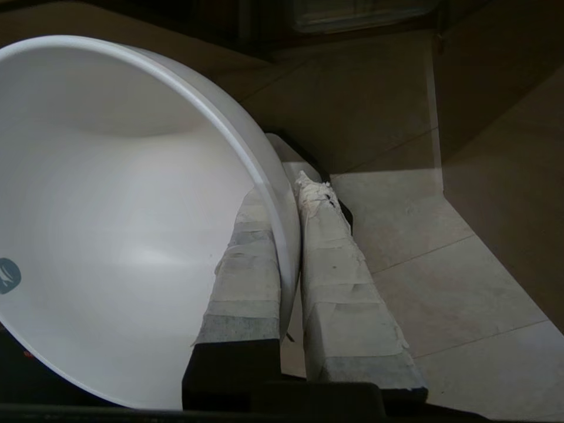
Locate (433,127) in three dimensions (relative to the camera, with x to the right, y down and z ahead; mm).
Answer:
(413, -229, 1060)

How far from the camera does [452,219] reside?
3.717 feet

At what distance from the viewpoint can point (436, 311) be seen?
1.231 m

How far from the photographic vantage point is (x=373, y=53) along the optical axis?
3.388ft

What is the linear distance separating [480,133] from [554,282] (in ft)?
1.013

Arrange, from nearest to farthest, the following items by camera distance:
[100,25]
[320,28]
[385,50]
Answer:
[100,25] → [320,28] → [385,50]

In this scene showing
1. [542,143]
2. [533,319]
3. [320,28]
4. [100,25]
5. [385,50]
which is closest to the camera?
[100,25]

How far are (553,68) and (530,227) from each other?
0.668ft

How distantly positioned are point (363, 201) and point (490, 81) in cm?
59.2

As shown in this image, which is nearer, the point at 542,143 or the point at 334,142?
the point at 542,143

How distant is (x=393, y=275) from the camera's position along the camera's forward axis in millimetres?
1218

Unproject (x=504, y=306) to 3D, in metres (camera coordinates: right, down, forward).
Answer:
(0.677, 0.291, 1.190)

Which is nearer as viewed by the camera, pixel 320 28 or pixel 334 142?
pixel 320 28

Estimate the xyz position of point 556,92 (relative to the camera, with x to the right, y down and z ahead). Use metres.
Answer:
(0.286, -0.125, 0.412)

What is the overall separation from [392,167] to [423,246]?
0.263m

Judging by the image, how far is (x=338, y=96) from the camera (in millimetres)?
1081

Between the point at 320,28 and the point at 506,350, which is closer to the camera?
the point at 320,28

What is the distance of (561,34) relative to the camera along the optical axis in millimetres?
396

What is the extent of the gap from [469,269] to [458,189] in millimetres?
387

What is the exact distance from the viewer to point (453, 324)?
4.050ft

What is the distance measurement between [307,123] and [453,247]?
1.873ft

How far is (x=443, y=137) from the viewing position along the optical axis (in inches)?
39.28

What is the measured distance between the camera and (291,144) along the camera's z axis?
91.8cm
